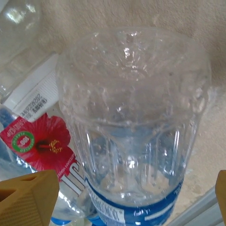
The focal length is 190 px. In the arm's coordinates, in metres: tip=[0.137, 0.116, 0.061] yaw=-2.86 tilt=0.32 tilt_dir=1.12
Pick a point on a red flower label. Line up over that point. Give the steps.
Red flower label: at (38, 141)
Where the gripper would land: (153, 112)
Gap right in the picture ~ -0.069 m
Gap up in the picture ~ -0.005 m
Picture right, in the arm's axes = (cos(yaw), sin(yaw)) = (cos(-2.86), sin(-2.86)) = (-0.961, -0.278)
Picture up, in the arm's axes = (-sin(yaw), cos(yaw)) = (0.278, -0.961)
Move = gap right * picture right + gap up * picture up = -0.069 * (-0.961, -0.278) + (-0.005) * (0.278, -0.961) = (0.065, 0.024) m
New position = tip + move = (0.137, 0.116) + (0.065, 0.024) = (0.202, 0.140) m
Length of the move = sqrt(0.065**2 + 0.024**2) = 0.069 m
Lined up before moving (within 0.02 m)? 0.069 >= 0.02, so no
